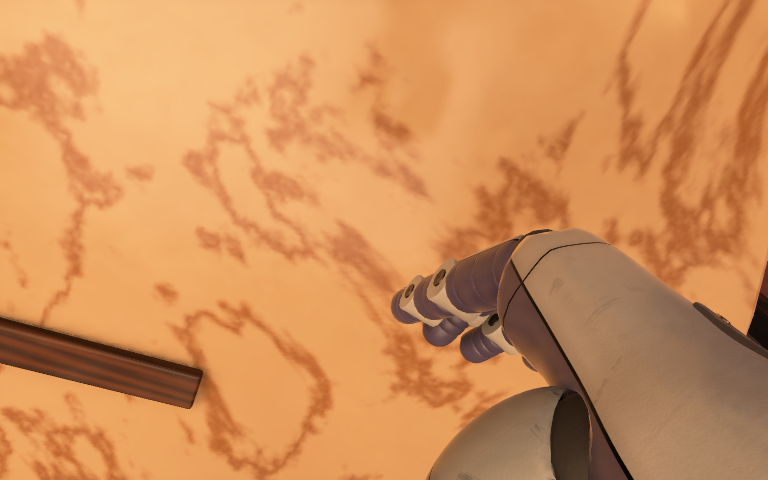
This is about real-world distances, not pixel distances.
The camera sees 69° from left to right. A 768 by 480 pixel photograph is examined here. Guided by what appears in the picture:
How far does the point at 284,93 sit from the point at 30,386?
29.0 cm

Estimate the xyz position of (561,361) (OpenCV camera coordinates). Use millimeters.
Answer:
(32, 22, 102)

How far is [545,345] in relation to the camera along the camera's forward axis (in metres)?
0.108

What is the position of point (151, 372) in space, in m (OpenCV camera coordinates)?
(-0.166, 0.094, 0.398)

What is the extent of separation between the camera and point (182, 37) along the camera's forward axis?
0.310 meters

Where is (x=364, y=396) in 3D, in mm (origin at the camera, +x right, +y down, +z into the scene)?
(-15, 121, 434)

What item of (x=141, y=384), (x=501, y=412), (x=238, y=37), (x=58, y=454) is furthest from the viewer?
(x=58, y=454)

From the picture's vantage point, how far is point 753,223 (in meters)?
0.387

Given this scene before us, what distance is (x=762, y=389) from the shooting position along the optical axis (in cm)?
7.4

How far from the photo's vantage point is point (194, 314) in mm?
391

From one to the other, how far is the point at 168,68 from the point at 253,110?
51mm

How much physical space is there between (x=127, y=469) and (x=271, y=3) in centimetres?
37.7

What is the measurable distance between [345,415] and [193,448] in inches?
4.92

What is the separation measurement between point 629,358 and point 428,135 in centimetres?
26.9

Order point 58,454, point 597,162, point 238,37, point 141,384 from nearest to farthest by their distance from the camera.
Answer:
point 238,37 < point 597,162 < point 141,384 < point 58,454

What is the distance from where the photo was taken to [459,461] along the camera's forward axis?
0.330 feet

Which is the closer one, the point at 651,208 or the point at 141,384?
the point at 651,208

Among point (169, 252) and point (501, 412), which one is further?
point (169, 252)

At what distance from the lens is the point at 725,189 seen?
1.226 ft

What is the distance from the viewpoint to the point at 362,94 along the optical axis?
33.1 cm

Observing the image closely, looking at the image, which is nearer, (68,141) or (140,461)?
(68,141)

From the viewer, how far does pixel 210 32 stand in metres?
0.310

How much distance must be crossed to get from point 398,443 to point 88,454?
24.6 centimetres
